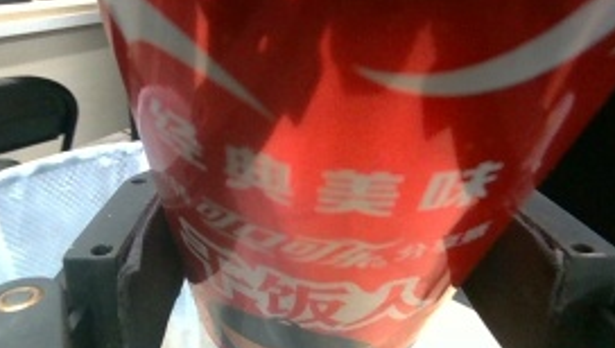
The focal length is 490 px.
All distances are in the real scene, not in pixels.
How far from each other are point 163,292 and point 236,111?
0.049 meters

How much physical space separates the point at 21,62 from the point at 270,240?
1.627 metres

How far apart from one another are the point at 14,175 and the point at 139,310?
0.222m

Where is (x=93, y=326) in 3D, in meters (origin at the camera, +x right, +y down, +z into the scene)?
(-0.031, 0.022, 0.070)

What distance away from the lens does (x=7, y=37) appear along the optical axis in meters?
1.345

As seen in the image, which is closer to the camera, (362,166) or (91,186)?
(362,166)

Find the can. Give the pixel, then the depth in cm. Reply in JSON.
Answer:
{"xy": [358, 125], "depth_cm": 4.7}

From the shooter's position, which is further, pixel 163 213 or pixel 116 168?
pixel 116 168

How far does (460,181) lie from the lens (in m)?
0.055

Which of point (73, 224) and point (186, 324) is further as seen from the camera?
point (186, 324)

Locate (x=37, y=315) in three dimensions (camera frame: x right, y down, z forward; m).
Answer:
(-0.034, 0.018, 0.059)

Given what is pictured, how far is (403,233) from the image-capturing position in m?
0.060

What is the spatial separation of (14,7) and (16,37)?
0.273ft

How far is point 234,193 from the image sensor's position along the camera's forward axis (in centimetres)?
5.7

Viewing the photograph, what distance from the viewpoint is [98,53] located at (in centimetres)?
163.2

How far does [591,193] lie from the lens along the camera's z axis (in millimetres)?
1145

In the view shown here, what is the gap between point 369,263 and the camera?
0.211ft

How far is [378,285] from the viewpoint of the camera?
2.71 inches
